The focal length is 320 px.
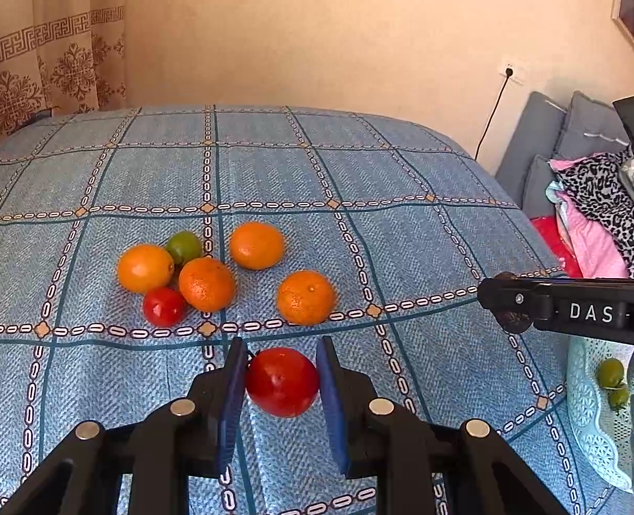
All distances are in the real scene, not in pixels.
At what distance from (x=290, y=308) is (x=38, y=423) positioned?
188 mm

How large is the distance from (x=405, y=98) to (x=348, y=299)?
1.15 metres

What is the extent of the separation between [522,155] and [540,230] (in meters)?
0.37

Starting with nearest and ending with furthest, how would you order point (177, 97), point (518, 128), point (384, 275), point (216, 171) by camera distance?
point (384, 275), point (216, 171), point (177, 97), point (518, 128)

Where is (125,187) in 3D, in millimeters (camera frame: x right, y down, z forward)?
(-191, -73, 276)

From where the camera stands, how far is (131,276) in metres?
0.19

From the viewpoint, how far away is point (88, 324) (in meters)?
0.17

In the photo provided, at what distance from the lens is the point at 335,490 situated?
0.15m

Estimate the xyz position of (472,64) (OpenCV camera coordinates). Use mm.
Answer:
(667, -790, 1040)

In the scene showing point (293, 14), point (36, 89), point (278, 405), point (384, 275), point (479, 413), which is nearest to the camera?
point (278, 405)

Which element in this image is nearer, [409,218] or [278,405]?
[278,405]

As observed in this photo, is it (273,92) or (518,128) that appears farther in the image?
(518,128)

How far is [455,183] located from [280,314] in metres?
0.32

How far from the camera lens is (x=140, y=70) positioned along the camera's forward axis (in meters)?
0.84

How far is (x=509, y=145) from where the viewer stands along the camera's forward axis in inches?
52.85

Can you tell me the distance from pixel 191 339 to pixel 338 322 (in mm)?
106

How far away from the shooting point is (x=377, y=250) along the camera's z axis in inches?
11.45

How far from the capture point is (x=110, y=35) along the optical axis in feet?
2.17

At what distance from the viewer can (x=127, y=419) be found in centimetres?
14.7

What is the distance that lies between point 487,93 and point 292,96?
865 mm

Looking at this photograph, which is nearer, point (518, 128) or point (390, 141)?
point (390, 141)

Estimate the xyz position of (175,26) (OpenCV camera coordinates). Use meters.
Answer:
(-0.433, -0.760, 0.768)

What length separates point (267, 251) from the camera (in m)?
0.24
